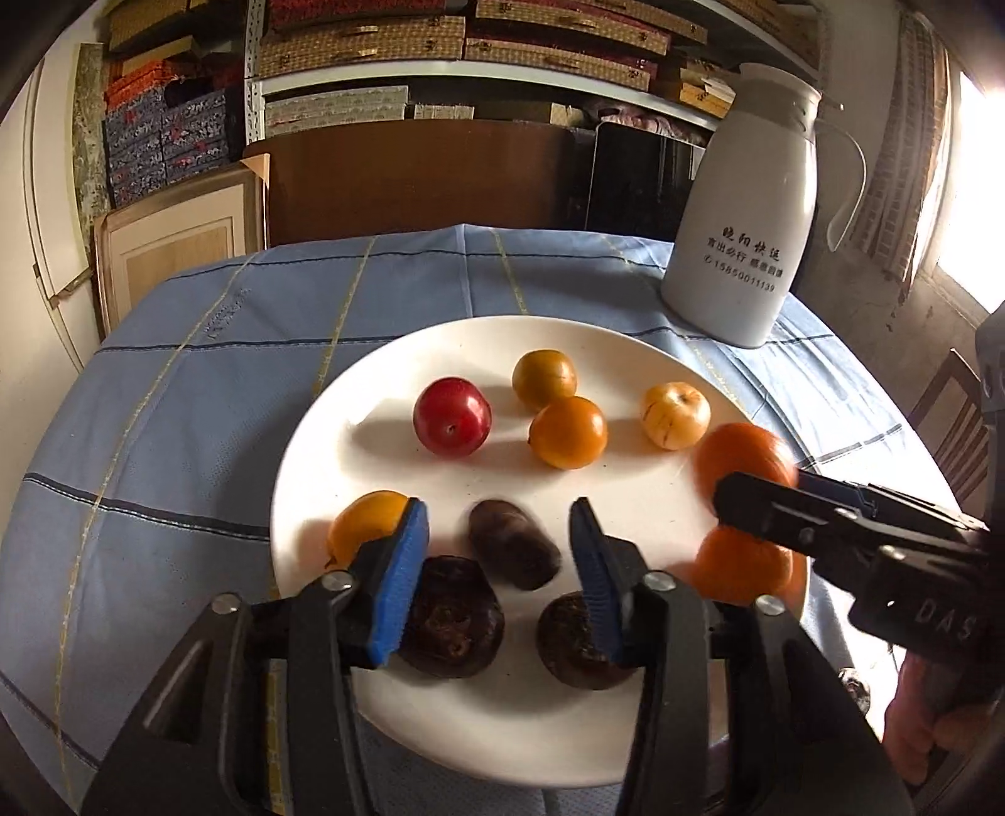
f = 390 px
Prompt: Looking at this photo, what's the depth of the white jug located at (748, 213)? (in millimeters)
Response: 259

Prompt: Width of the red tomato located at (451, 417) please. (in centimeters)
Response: 3.7

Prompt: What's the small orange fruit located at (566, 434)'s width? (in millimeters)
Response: 38

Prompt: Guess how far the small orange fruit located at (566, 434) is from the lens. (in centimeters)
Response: 17.9

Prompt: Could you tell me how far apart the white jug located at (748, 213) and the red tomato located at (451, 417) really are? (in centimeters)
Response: 31.8

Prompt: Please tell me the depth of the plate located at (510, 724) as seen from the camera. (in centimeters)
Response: 10.0

